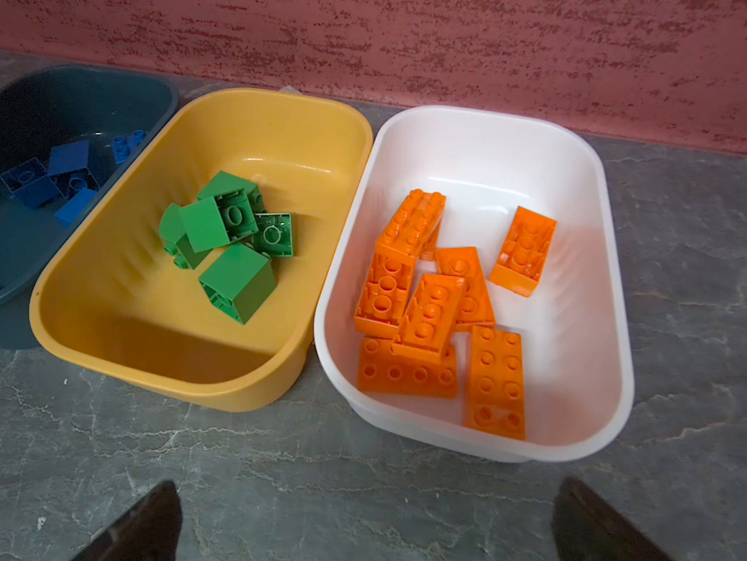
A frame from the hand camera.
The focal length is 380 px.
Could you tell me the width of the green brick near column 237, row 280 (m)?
0.042 meters

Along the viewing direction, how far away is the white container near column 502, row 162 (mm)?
328 millimeters

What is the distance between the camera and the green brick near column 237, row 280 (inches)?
10.2 inches

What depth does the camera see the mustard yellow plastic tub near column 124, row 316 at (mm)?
278 millimeters

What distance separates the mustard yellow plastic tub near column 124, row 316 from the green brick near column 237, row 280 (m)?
0.093 meters

